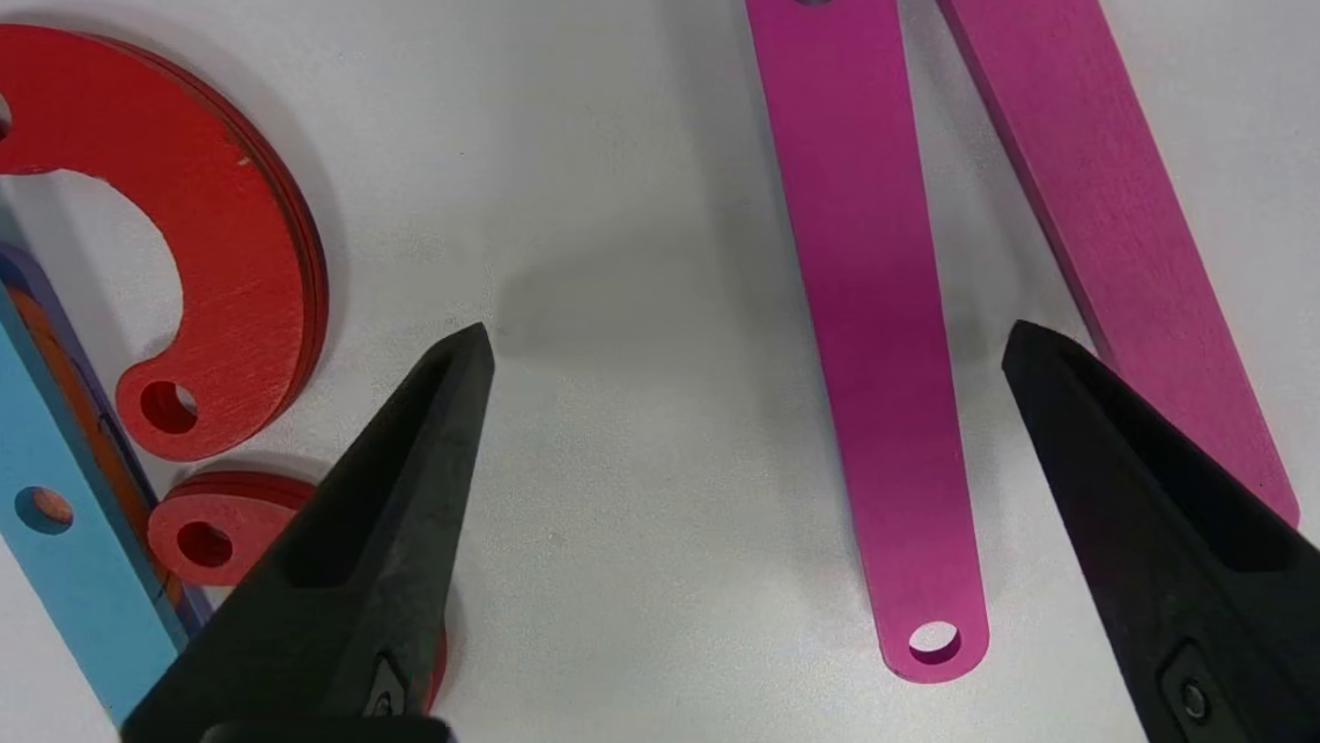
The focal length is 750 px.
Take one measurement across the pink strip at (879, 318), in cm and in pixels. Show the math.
Actual size ≈ 2.0 cm
Edges: (815, 329), (941, 309)
Apparent size = √((941 - 815)² + (329 - 309)²) = 128 px
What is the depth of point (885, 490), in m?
0.13
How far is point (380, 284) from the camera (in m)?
0.13
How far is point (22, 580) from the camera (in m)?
0.15
